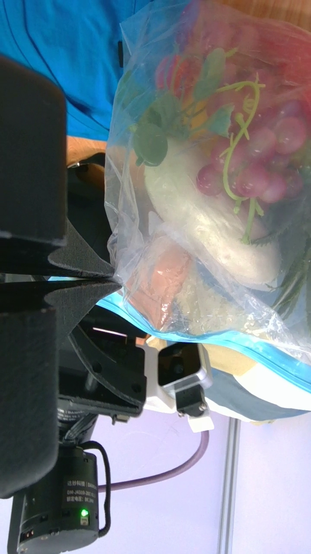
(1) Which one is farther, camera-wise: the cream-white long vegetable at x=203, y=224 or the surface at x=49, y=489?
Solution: I'd go with the surface at x=49, y=489.
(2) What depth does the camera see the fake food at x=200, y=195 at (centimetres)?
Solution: 14.4 cm from the camera.
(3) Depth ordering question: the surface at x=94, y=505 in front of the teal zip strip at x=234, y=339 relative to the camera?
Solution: No.
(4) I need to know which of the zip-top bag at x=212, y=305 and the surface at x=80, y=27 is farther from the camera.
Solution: The surface at x=80, y=27.
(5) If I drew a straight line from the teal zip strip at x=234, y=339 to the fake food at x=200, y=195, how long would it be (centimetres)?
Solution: Around 7.9 cm.
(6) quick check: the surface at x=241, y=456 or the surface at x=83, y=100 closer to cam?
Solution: Going with the surface at x=83, y=100.
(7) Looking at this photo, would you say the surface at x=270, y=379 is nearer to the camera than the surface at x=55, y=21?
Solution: No.
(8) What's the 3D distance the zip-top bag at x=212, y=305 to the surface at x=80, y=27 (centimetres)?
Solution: I get 24.3 cm.
